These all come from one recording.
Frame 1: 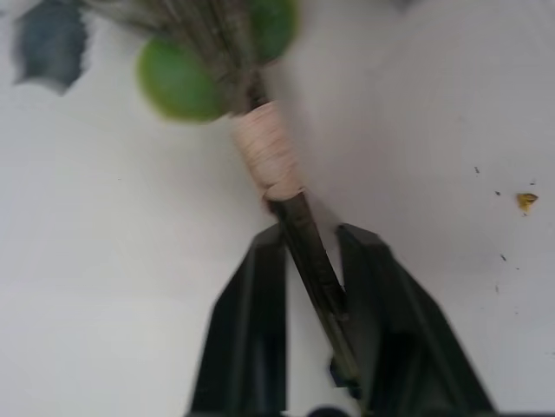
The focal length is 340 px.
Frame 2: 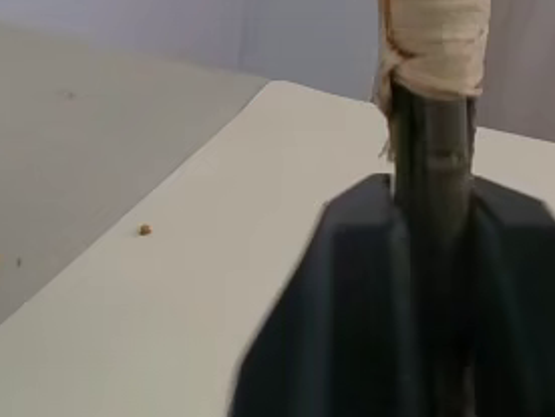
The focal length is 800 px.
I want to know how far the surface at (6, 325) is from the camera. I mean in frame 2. Roughly 350 mm.
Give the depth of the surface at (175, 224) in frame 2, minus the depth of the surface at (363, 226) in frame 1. 330 mm.
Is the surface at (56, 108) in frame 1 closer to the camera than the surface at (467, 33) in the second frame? No.
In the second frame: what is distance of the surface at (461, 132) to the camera Roughly 85 mm.
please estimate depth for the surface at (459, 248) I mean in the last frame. Roughly 87 mm.
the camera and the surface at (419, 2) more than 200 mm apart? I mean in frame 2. No.
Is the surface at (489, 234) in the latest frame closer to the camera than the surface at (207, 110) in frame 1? Yes.
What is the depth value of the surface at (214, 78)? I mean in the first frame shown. Roughly 87 mm.
